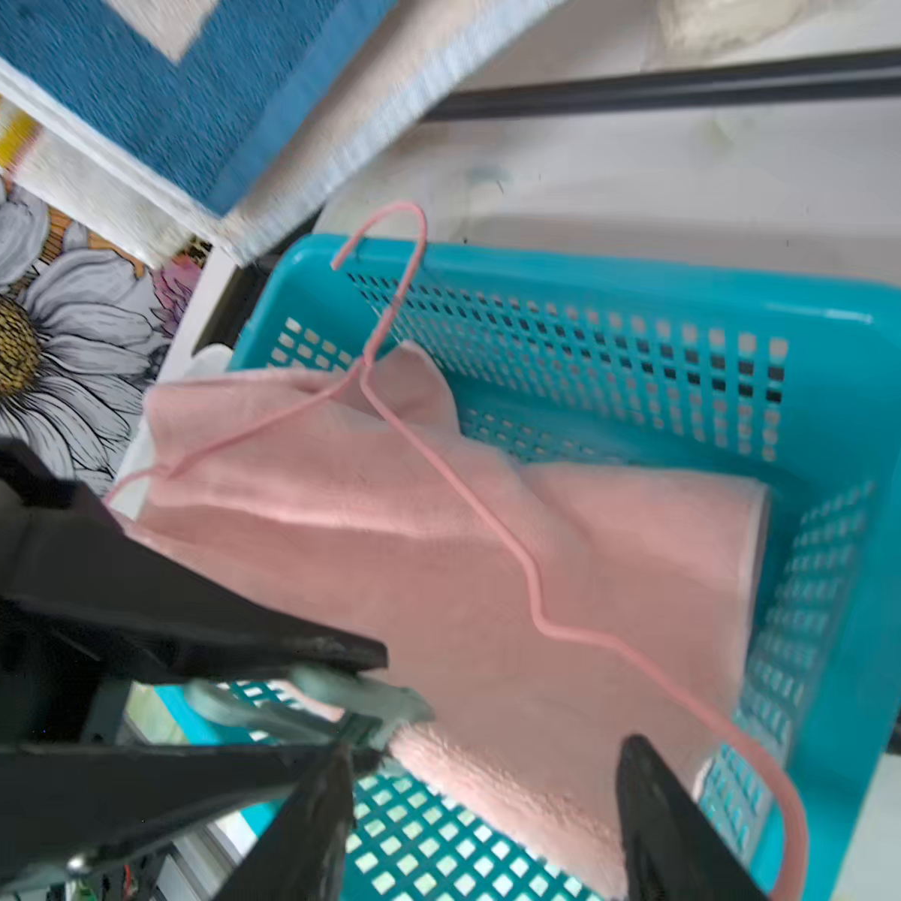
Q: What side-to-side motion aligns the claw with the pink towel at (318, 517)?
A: Left 3.7 inches
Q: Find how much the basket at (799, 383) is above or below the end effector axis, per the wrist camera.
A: Up 1.3 inches
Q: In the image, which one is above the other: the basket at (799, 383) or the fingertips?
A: The basket at (799, 383)
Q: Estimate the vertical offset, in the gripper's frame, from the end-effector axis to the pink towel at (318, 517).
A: Down 2.3 inches
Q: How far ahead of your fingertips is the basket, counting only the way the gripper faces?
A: 4.6 inches
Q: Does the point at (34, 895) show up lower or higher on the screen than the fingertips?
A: Lower
